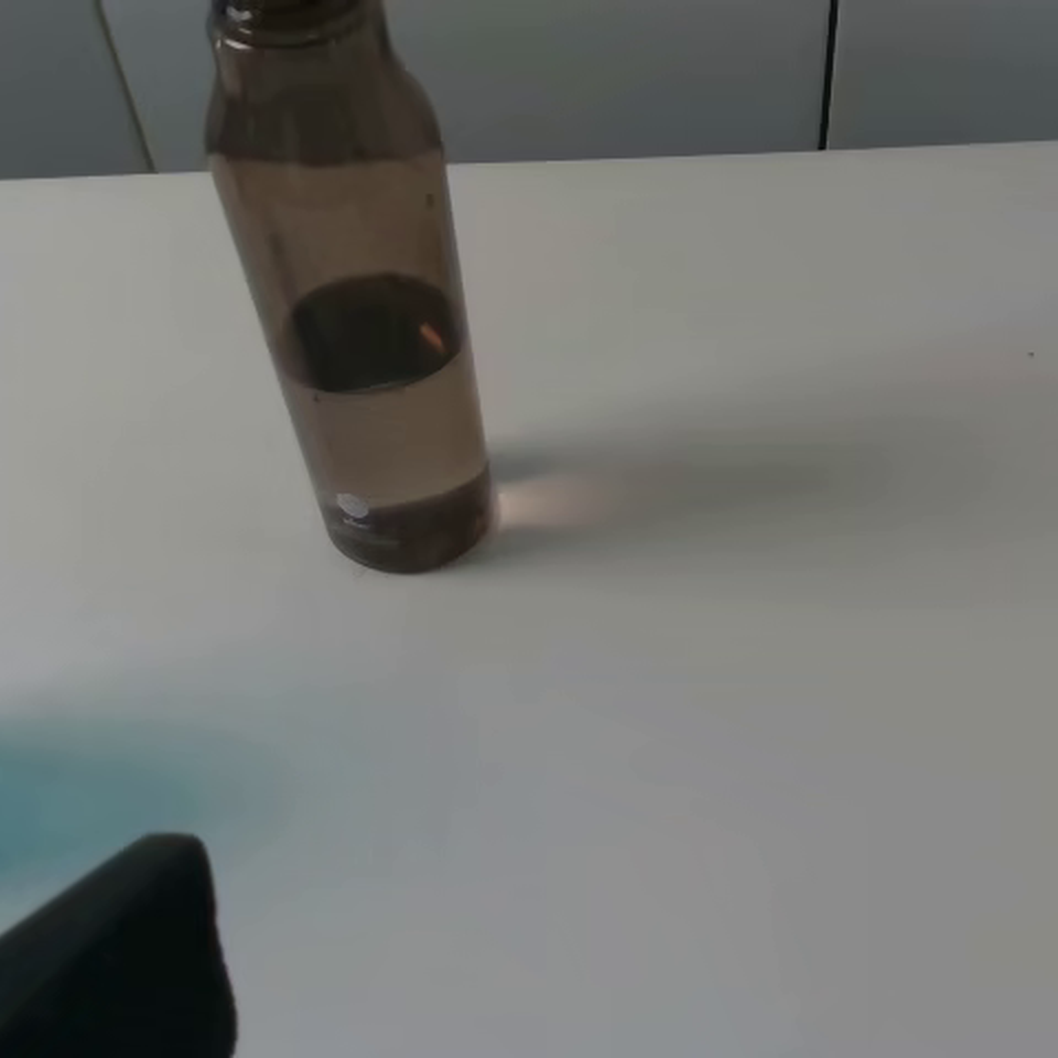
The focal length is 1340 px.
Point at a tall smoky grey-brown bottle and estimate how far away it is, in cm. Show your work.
Location: (322, 131)
Edges: (254, 299), (455, 258)
Span in the image = √((455 − 254)² + (299 − 258)²) = 205 px
Physical span ≈ 5.9 cm
Depth = focal length × physical span / span in the image = 1340 × 5.9 / 205 = 38.6 cm
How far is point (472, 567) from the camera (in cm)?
47.9
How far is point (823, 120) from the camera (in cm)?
75.5
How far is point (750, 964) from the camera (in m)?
0.385
